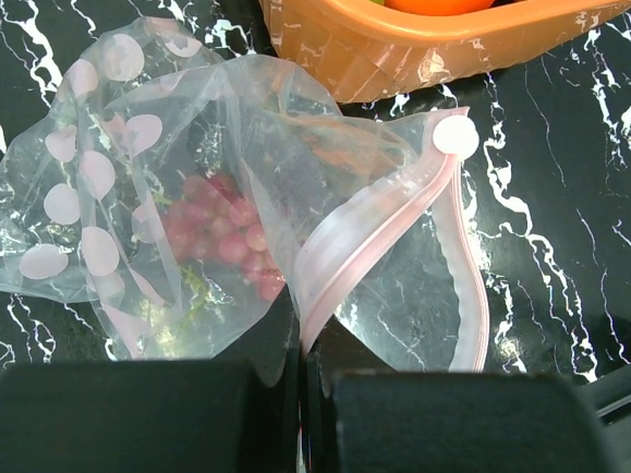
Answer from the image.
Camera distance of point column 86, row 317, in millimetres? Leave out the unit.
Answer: 311
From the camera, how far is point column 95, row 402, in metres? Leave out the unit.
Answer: 0.038
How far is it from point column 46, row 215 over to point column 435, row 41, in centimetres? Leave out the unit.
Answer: 28.7
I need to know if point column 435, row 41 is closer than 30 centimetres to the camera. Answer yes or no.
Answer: Yes.
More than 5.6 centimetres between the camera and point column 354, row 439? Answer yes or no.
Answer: No.
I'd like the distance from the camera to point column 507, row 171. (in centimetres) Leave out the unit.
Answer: 36.3
